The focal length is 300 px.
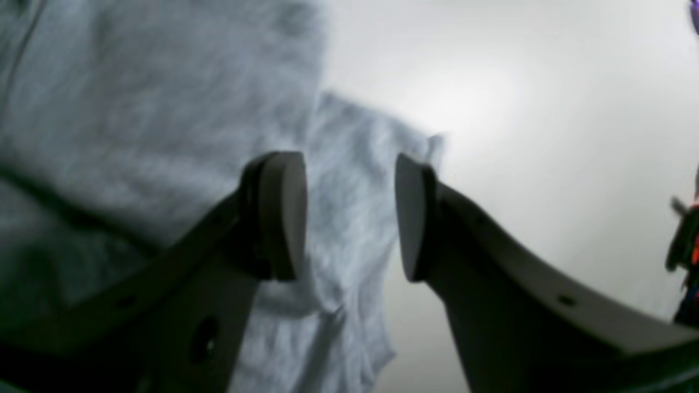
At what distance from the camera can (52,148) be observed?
150mm

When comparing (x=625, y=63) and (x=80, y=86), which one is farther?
(x=625, y=63)

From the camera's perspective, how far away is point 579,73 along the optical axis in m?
0.305

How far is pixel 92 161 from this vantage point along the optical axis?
155mm

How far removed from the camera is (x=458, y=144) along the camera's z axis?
10.15 inches

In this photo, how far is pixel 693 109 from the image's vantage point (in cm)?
38.4

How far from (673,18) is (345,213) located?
1.572 feet

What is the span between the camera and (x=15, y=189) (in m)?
0.145

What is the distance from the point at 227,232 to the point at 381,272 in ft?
0.587

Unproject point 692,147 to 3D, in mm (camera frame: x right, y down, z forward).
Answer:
(455, -67, 390)

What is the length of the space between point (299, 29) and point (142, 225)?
156 mm

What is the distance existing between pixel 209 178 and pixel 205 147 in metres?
0.020

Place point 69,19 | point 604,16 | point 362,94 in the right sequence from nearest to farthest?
point 69,19, point 362,94, point 604,16

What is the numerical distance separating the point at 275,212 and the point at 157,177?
125mm

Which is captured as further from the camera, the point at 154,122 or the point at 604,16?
the point at 604,16

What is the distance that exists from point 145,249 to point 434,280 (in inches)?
6.46

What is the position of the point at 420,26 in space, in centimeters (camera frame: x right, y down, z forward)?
(5.5, -13.4, 23.5)

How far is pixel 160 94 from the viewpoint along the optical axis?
17.5 cm

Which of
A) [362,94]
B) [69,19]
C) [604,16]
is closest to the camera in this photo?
[69,19]

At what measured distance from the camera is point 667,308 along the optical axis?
402mm

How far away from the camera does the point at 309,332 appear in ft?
0.695

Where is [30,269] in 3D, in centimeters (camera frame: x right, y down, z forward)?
(-16.7, 3.8, 15.3)

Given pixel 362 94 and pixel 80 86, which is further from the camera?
pixel 362 94
